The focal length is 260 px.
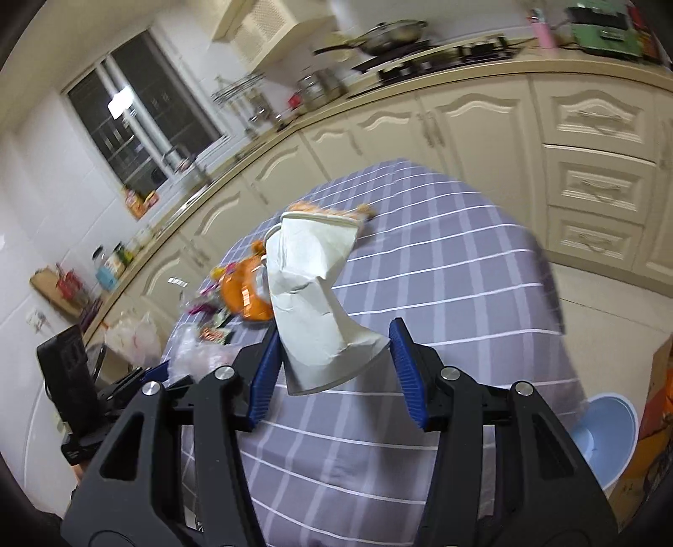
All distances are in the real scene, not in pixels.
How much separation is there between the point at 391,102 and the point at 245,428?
3.355ft

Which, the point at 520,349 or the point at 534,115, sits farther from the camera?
the point at 534,115

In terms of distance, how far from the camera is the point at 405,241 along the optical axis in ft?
0.910

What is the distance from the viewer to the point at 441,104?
698 millimetres

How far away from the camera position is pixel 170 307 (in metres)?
1.129

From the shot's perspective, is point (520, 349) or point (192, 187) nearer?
point (520, 349)

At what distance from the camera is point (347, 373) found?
0.301ft

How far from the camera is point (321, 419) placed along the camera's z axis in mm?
175

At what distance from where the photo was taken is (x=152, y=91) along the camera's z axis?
48.31 inches

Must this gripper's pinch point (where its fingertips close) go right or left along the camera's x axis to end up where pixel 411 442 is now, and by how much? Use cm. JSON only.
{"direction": "right", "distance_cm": 4.5}

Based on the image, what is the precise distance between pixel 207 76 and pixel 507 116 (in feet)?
6.354

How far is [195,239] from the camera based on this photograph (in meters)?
1.154

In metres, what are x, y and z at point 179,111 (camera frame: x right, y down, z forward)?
(-1.170, -1.098, 1.419)

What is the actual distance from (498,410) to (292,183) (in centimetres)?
146.5

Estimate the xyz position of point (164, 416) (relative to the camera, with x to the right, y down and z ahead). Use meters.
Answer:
(-0.052, 0.047, 0.054)

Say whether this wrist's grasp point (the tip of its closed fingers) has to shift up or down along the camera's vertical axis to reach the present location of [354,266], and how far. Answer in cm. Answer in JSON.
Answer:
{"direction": "up", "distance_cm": 3.0}

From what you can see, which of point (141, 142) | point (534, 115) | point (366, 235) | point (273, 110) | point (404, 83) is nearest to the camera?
point (366, 235)

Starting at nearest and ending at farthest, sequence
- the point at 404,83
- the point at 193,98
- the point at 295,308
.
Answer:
the point at 295,308 < the point at 404,83 < the point at 193,98

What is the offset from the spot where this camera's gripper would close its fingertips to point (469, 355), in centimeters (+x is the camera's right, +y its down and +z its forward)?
(8.9, 2.9, 2.5)

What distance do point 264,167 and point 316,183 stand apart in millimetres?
334

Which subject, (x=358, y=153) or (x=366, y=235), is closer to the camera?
(x=366, y=235)

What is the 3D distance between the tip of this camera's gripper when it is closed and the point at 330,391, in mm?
93

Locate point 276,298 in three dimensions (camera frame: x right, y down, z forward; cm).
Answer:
(-2.6, 1.7, 10.9)

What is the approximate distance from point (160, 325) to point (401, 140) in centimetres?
145.9

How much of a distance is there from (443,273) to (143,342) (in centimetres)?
132.3

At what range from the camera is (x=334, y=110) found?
3.465 feet

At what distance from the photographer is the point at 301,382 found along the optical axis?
3.72 inches
